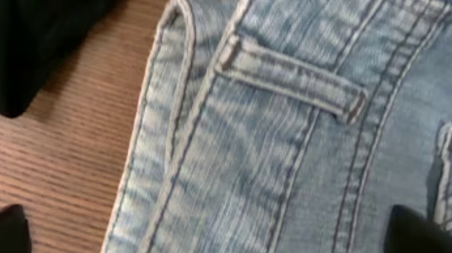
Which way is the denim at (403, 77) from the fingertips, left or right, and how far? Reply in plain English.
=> The arm's lateral step to align the jaws with the denim at (403, 77) is 2.6 inches to the right.
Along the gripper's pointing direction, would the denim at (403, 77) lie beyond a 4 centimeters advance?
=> yes
